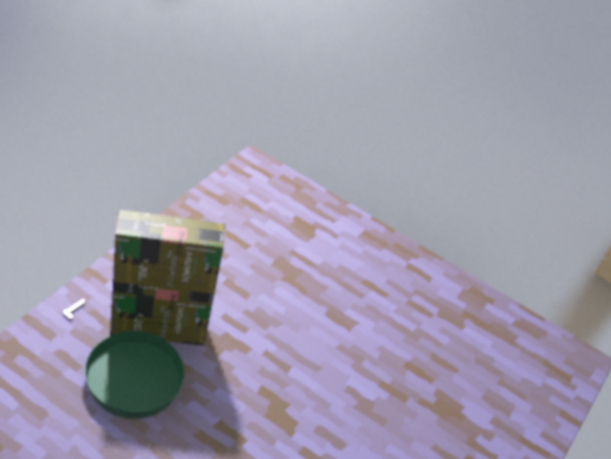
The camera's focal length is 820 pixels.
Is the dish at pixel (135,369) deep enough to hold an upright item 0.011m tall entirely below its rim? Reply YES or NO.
YES
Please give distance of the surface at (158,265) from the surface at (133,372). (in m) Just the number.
0.168
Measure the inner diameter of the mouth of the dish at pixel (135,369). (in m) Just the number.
0.134
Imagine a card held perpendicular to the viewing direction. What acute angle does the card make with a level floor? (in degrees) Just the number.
48
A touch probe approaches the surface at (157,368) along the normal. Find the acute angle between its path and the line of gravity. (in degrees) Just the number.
0
